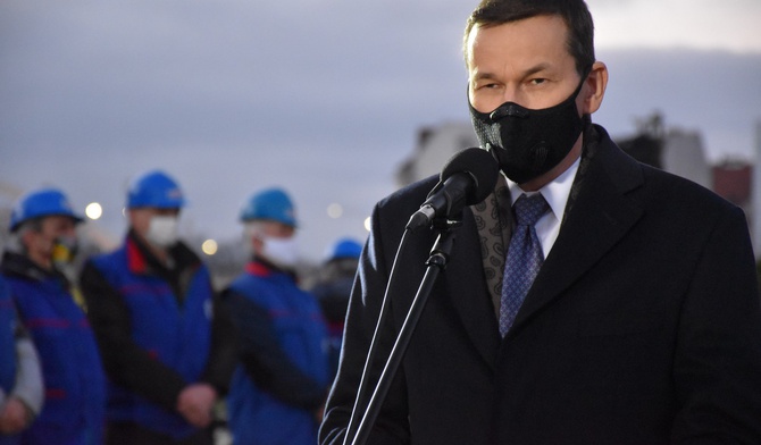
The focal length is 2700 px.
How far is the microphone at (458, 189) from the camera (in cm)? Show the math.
Edge pixels: (407, 229), (491, 150)
True span across the view ~ 24.7 cm
Apparent span = sqrt((491 - 407)**2 + (229 - 150)**2) = 115 px
Distance = focal length * true span / apparent span = 2700 * 24.7 / 115 = 579.9 cm
